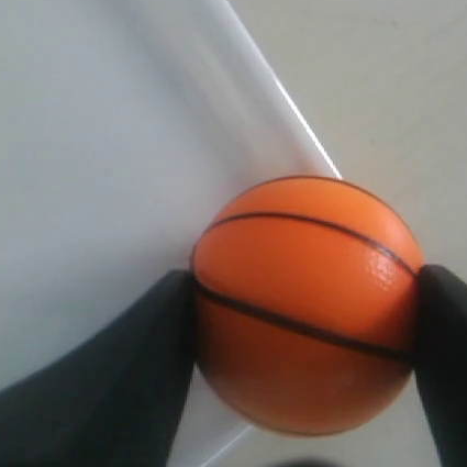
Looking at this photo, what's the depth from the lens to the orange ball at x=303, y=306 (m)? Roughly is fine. It's roughly 0.10 meters from the lens.
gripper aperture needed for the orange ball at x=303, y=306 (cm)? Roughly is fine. Approximately 4 centimeters.
